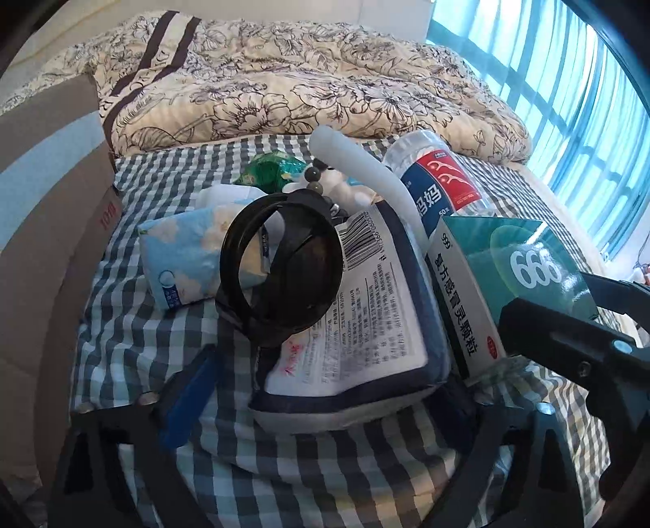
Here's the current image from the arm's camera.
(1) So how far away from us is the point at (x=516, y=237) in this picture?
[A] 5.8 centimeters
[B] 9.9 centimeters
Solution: B
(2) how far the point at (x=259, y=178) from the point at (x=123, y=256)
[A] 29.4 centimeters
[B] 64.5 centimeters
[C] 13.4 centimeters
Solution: C
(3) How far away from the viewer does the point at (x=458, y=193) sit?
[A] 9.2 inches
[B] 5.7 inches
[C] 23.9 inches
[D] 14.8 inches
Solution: B
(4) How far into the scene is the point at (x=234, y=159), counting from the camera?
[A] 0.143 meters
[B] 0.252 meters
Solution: B
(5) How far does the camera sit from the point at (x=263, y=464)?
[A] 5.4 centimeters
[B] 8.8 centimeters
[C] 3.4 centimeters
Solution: B
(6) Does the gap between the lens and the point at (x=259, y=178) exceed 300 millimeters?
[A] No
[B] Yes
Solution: A
